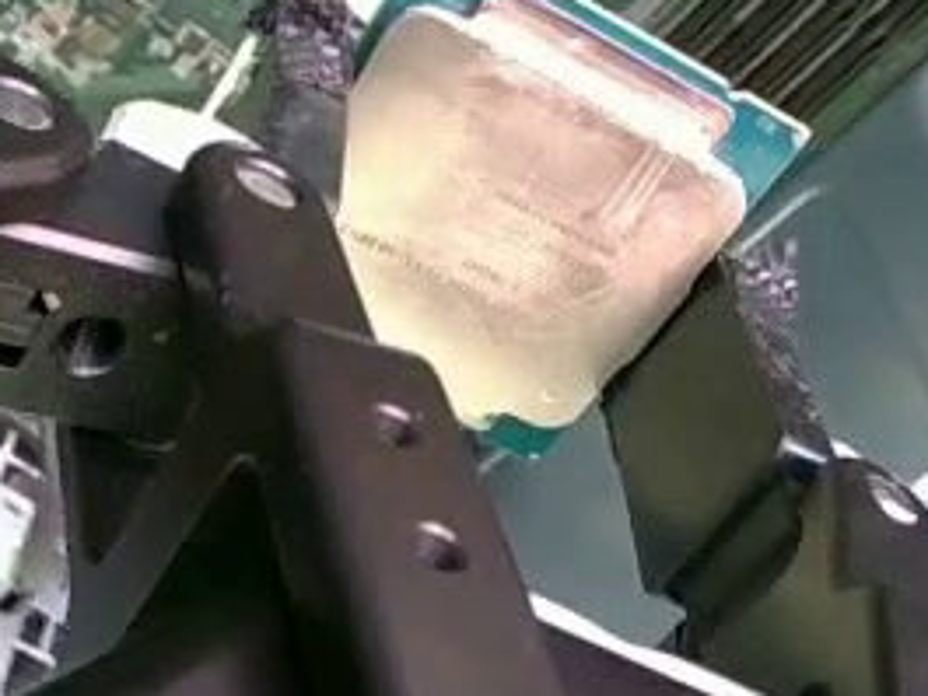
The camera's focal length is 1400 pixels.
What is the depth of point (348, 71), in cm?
13.7
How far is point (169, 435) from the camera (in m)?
0.110
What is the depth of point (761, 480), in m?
0.127
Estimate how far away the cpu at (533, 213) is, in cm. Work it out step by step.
True size ~ 4.1 cm
Endpoints: (349, 100), (676, 302)
Size in the image = sqrt((676 - 349)**2 + (302 - 100)**2) = 384 px
Distance = focal length * true size / size in the image = 1400 * 4.1 / 384 = 14.9 cm
